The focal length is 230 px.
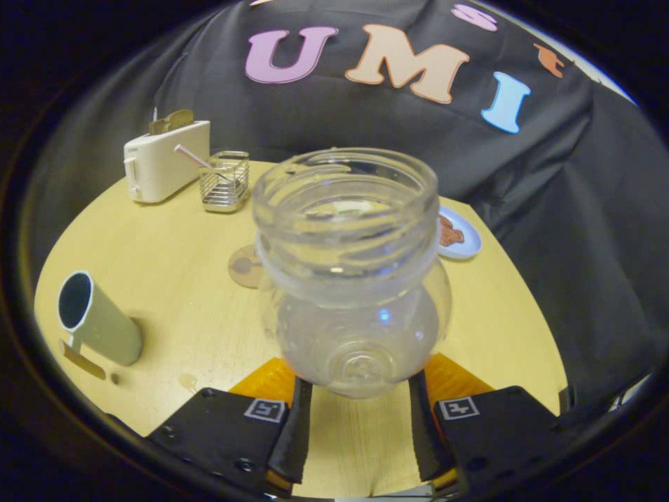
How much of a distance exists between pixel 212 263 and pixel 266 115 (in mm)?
615

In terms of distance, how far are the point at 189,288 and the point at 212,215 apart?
7.02 inches

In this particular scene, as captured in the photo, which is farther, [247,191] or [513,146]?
[513,146]

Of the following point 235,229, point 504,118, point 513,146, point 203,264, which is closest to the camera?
point 203,264

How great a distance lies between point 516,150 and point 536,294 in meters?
0.647

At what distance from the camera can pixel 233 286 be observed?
0.269 m

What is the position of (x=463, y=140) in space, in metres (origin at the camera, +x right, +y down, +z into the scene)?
(0.395, -0.417, 0.567)

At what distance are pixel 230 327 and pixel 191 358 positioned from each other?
6.6 centimetres

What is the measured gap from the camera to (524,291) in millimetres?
353

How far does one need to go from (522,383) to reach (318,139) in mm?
850

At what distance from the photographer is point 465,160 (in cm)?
61.1

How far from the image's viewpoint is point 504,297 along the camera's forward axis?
332 mm

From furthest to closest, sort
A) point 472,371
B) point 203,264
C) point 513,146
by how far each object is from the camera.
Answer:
point 513,146 → point 203,264 → point 472,371

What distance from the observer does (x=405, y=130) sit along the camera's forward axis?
1.932 feet

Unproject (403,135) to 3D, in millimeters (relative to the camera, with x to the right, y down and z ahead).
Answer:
(201, -415, 602)

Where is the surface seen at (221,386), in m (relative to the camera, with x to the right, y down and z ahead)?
(-0.120, 0.152, 0.170)

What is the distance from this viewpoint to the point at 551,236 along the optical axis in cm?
58.4

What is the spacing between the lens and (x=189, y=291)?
248 mm

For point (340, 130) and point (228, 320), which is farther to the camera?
point (340, 130)

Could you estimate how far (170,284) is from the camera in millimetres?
248

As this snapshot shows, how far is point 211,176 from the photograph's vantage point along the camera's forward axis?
34.4cm

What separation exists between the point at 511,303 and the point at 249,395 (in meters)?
0.440

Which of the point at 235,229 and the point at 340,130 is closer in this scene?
the point at 235,229
